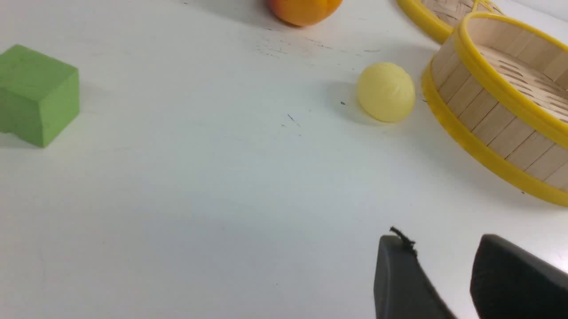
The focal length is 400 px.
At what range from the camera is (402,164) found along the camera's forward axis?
1.052ft

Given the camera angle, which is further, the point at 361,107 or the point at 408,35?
the point at 408,35

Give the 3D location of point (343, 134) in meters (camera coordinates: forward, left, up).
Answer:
(0.320, -0.046, 0.024)

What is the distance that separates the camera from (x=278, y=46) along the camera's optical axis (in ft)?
1.225

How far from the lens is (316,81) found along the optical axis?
35.7 centimetres

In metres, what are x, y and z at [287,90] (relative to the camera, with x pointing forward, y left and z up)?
(0.333, -0.001, 0.062)

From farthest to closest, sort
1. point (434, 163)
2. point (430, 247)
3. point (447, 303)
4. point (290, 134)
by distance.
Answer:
point (434, 163) > point (290, 134) > point (430, 247) > point (447, 303)

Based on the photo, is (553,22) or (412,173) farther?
(553,22)

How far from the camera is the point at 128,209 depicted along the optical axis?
8.34 inches

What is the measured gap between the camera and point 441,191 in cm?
31.4

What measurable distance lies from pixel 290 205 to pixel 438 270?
4.09 inches

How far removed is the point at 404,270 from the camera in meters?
0.095

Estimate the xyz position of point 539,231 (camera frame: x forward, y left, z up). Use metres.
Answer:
(0.324, -0.204, -0.054)

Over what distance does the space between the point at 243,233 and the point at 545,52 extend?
0.451 meters

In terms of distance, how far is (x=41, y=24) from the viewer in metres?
0.283

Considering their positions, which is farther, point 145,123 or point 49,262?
point 145,123

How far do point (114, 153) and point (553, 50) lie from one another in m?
0.496

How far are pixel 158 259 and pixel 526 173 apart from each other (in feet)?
1.026

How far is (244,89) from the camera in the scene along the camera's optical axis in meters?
0.313

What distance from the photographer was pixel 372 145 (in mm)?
323

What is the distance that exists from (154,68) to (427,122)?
245 mm

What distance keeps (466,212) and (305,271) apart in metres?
0.155

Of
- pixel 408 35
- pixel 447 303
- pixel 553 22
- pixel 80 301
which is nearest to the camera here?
pixel 80 301
